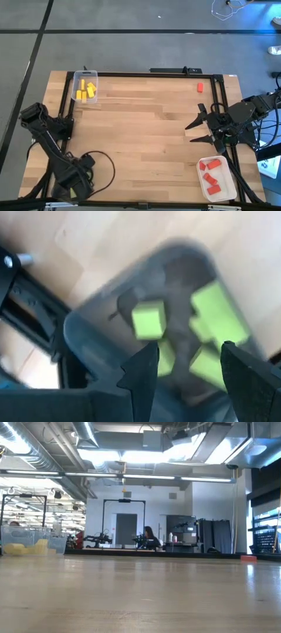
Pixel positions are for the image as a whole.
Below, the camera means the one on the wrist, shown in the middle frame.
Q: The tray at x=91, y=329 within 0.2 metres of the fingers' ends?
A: Yes
